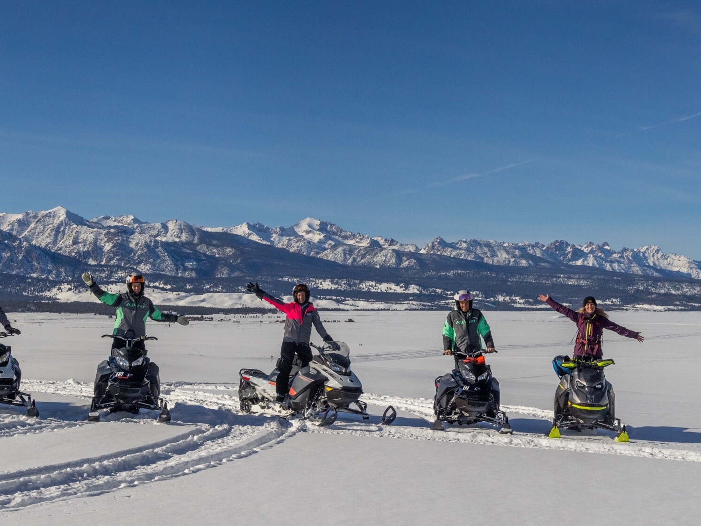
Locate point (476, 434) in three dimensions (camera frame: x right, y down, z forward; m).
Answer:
(1.67, 2.27, 9.32)

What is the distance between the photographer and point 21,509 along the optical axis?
5.49 meters

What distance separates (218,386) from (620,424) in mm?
8666

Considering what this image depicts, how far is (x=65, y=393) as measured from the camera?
520 inches

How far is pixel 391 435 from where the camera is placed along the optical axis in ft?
30.5

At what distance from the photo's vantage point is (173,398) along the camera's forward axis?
1293 centimetres

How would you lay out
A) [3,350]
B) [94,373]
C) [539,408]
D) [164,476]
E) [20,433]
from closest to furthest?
[164,476] → [20,433] → [3,350] → [539,408] → [94,373]

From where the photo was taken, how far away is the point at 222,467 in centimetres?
718

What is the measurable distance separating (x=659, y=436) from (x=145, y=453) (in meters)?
6.71

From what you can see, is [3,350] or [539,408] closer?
[3,350]

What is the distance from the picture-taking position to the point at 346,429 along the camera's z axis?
9.76 m

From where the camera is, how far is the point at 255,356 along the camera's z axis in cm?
2583

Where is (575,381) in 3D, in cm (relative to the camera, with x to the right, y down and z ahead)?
(291, 153, 912)

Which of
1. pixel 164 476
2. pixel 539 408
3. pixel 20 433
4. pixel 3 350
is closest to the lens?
pixel 164 476

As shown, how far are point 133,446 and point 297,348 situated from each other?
3.23 m

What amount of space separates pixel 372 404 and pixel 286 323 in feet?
9.13

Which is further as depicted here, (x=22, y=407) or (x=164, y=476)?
(x=22, y=407)

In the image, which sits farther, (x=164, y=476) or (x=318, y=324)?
(x=318, y=324)

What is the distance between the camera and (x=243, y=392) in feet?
37.0

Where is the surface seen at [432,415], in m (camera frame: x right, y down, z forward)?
(1.31, 2.44, 11.24)

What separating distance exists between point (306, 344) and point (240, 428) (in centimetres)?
168

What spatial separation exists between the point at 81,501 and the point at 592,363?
6.32 m

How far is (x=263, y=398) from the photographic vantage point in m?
11.0
